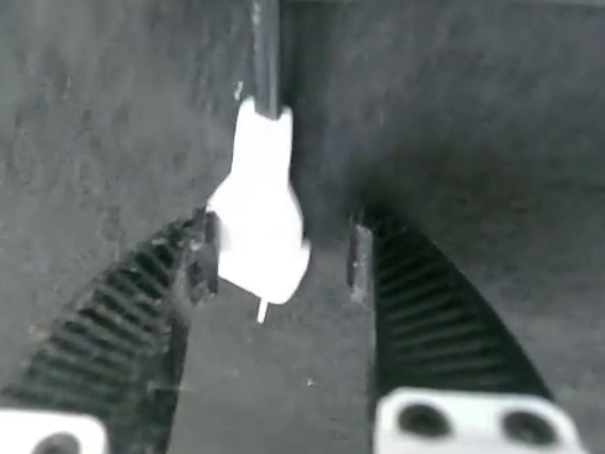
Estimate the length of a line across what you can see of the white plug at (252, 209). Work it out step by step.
Actual size: about 1.7 cm
Opposite edges: (214, 215), (299, 203)
Apparent size = sqrt((299 - 214)^2 + (215 - 203)^2) = 86 px
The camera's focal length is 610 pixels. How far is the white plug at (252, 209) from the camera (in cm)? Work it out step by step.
Distance = focal length * actual size / apparent size = 610 * 1.7 / 86 = 12.1 cm
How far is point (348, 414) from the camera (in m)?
0.169
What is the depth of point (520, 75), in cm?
9.3
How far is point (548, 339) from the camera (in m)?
0.129
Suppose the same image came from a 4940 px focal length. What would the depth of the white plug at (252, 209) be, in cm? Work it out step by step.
Distance = focal length * actual size / apparent size = 4940 * 1.7 / 86 = 97.7 cm
